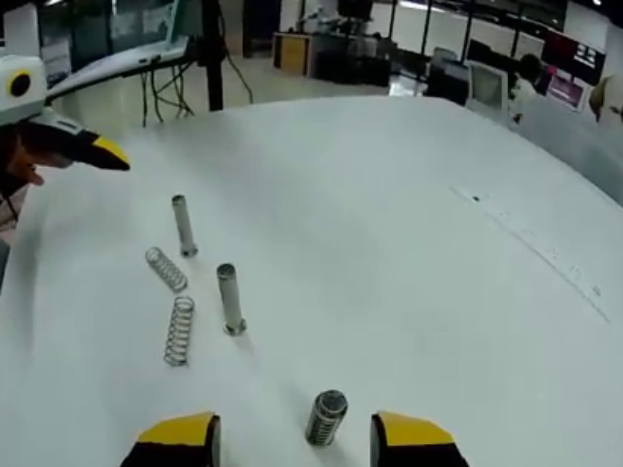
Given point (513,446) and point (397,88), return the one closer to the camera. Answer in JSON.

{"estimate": "point (513,446)"}

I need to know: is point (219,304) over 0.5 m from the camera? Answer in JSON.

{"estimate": false}

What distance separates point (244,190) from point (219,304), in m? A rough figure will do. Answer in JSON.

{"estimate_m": 0.18}

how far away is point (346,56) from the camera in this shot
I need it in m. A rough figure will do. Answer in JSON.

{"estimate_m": 4.47}

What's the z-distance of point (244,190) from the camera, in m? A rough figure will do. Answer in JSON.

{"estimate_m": 0.38}

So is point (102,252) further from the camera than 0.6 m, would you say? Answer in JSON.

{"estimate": false}

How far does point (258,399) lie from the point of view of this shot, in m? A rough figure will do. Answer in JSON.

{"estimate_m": 0.18}

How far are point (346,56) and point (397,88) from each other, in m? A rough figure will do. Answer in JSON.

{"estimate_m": 0.93}

